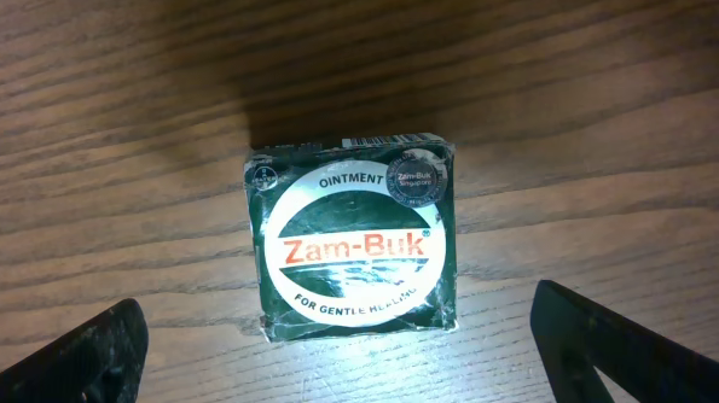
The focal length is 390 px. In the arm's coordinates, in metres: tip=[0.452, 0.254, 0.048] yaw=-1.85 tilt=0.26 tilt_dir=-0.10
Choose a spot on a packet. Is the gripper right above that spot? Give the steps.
Packet: pixel (349, 202)
Going straight down, the gripper lands at: (332, 279)
Error right in the picture ≈ 0.004 m
Error up in the picture ≈ 0.025 m
Picture right, in the arm's axes = (cos(yaw), sin(yaw)) = (cos(-1.85), sin(-1.85)) = (-0.276, -0.961)
Picture up, in the arm's axes = (-sin(yaw), cos(yaw)) = (0.961, -0.276)
Move = error right × picture right + error up × picture up = 0.004 × (-0.276, -0.961) + 0.025 × (0.961, -0.276) = (0.023, -0.011) m
New position = tip + move = (0.452, 0.254) + (0.023, -0.011) = (0.475, 0.243) m
Distance to move = √(0.023² + (-0.011)²) = 0.025 m
Lined up (within 0.02 m)? 0.025 ≥ 0.02, so no
